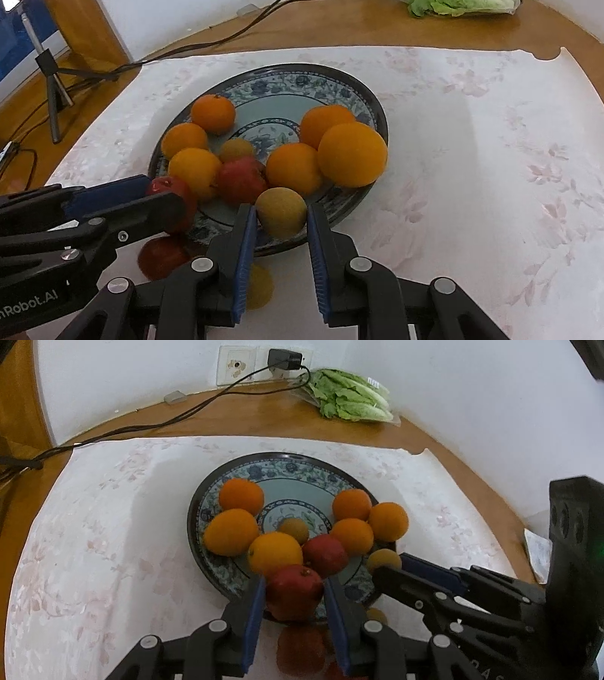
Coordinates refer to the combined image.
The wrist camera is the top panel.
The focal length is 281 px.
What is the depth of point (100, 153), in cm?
27.0
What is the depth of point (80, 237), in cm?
8.1
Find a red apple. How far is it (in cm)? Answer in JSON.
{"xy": [240, 179], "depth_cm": 15.9}
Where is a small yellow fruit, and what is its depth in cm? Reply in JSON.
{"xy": [236, 148], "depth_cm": 18.5}
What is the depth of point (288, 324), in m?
0.121
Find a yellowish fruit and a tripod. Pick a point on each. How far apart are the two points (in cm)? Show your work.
Yellowish fruit: at (281, 211), depth ≈ 11.9 cm
Tripod: at (51, 68), depth ≈ 34.6 cm
Difference across the image ≈ 42.5 cm
Depth difference = 34.6 - 11.9 = 22.7 cm
Distance = √(difference across the image² + depth difference²) = √(42.5² + 22.7²) = 48.2 cm
